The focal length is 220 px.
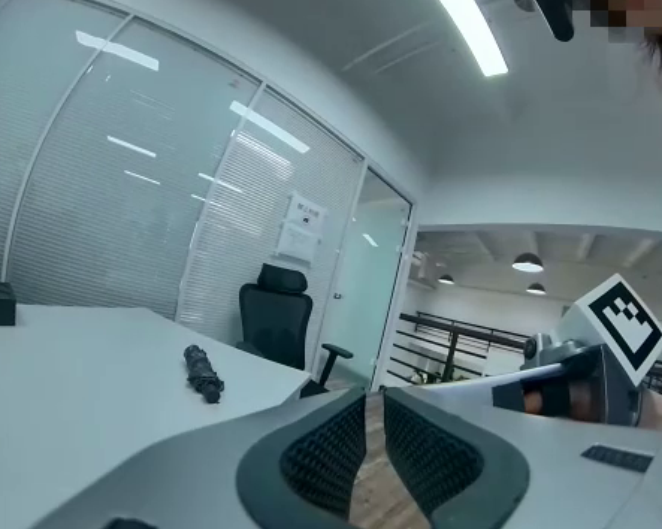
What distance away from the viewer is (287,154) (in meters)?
1.549

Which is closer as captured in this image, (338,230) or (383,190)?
(338,230)

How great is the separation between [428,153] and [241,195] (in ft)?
7.944

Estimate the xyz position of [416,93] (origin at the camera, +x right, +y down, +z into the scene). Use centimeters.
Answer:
(91.3, -203.1, 217.8)

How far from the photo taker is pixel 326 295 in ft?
6.064

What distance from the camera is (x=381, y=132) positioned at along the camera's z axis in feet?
6.873

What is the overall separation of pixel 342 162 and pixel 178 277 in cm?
148.5

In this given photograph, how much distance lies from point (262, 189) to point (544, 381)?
1607mm

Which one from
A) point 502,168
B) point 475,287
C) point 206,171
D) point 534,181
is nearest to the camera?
point 206,171

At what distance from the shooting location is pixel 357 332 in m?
2.148

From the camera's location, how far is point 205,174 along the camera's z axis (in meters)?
1.251

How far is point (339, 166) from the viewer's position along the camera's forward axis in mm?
1833

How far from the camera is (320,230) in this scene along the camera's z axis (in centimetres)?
176.6

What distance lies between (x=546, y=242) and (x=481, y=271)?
1.824 m

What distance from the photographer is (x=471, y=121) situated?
221.7cm

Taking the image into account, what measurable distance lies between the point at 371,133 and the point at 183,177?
1664 mm

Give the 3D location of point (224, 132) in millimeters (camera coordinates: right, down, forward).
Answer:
(-679, -820, 1282)

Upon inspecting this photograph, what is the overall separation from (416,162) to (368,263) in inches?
56.26

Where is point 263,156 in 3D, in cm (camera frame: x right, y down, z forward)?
(-46.4, -72.5, 145.3)

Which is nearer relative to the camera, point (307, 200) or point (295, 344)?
point (295, 344)

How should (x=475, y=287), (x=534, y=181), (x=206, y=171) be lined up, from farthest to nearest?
1. (x=475, y=287)
2. (x=534, y=181)
3. (x=206, y=171)

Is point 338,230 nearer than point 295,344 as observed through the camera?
No

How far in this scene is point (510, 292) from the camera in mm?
4513
